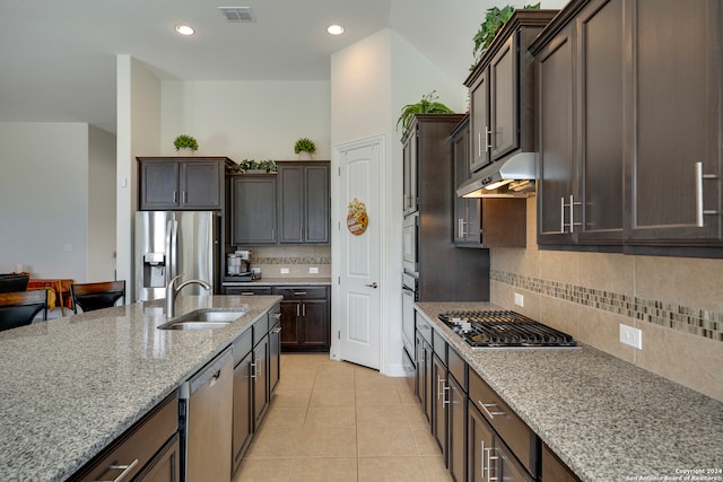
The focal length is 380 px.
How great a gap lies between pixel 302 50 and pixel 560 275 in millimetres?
3896

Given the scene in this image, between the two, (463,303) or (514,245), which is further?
(463,303)

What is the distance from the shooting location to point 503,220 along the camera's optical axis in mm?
2504

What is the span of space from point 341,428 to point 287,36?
3971mm

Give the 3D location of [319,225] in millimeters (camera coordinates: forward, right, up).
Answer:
(4980, -550, 206)

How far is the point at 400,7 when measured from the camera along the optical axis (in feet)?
11.8

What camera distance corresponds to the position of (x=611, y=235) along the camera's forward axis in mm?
1201

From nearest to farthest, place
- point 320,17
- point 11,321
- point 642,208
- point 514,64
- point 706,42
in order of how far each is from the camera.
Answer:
point 706,42, point 642,208, point 514,64, point 11,321, point 320,17

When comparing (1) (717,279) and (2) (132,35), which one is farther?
(2) (132,35)

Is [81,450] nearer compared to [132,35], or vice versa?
[81,450]

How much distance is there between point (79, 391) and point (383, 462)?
72.5 inches

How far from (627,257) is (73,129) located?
29.2 ft

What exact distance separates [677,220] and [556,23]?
0.97 meters

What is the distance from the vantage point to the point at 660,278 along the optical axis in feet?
4.69

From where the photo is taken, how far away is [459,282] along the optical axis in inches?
125

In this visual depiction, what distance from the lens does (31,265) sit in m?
7.18

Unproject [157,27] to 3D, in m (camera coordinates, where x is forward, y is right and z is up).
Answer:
(4.04, -2.15, 2.25)

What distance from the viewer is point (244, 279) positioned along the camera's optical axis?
4773mm

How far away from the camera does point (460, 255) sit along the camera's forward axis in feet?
10.5

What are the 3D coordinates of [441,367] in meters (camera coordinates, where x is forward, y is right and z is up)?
(2.26, 0.47, -0.75)

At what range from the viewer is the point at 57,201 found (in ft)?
23.7

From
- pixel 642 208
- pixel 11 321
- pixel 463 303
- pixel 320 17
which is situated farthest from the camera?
pixel 320 17

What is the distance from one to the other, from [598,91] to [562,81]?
0.80 feet
